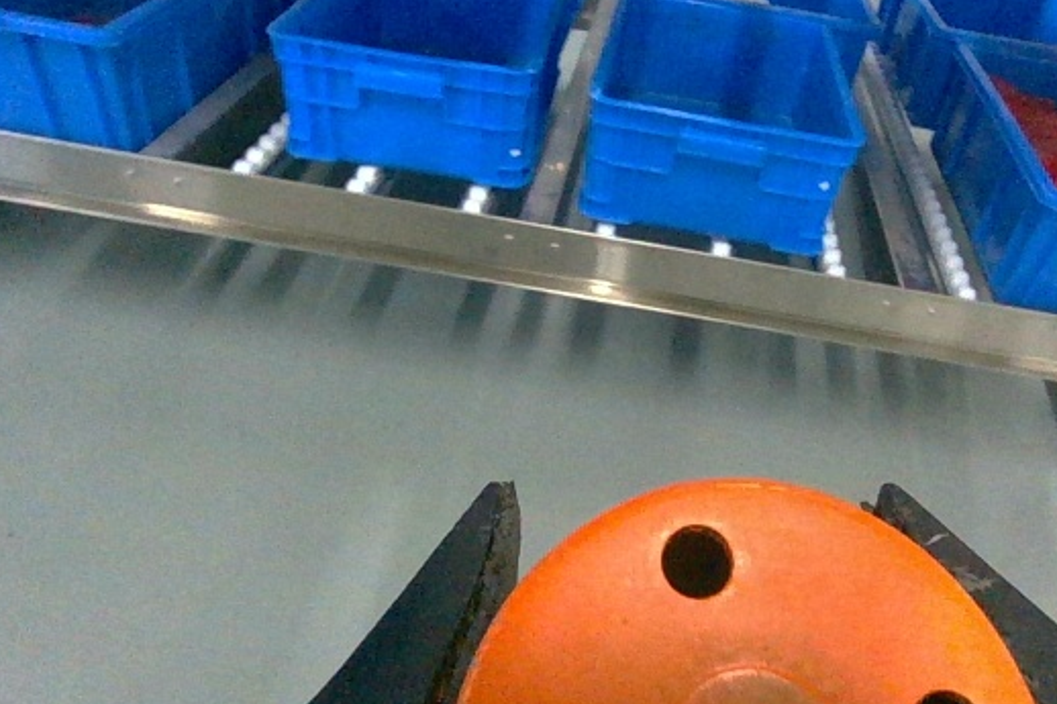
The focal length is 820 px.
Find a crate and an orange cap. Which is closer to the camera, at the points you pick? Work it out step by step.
Crate: at (725, 135), depth ≈ 95.5 cm
Orange cap: at (733, 641), depth ≈ 6.4 cm
Compare the depths: 6.4 < 95.5
Answer: orange cap
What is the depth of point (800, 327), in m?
1.04
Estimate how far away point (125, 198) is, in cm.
102.6
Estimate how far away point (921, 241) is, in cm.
116.7
